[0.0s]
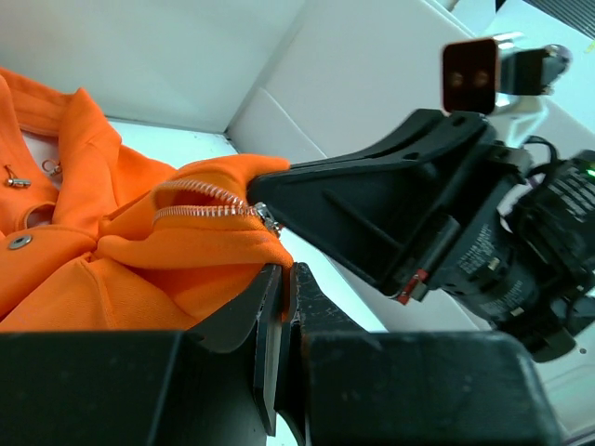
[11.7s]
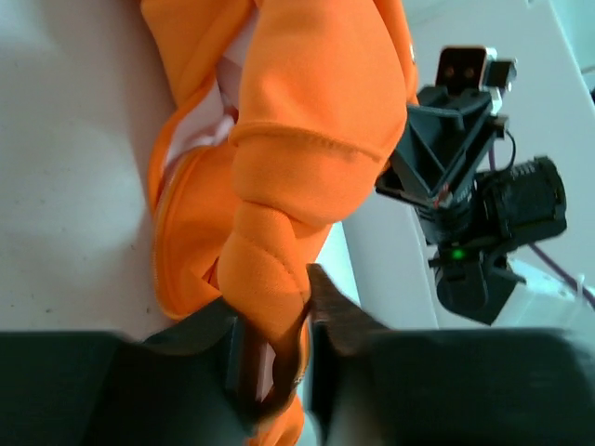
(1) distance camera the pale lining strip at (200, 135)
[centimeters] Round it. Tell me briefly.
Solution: Maybe 30 centimetres.
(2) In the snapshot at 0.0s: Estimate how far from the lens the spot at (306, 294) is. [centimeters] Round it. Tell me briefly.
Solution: 11 centimetres or so.
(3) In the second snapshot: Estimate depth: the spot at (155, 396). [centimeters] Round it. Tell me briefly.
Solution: 4 centimetres from the camera.
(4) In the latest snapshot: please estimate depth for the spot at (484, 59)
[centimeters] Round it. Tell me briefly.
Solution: Close to 30 centimetres.
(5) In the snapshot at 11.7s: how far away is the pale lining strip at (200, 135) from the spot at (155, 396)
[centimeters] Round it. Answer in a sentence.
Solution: It's about 29 centimetres.
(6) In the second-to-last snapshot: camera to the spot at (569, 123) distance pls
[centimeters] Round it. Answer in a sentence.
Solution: I'd estimate 63 centimetres.
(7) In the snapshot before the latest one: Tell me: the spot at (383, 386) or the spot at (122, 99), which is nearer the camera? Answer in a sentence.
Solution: The nearer one is the spot at (383, 386).
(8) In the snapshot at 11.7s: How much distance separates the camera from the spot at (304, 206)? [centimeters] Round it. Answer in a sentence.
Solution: I'd estimate 12 centimetres.
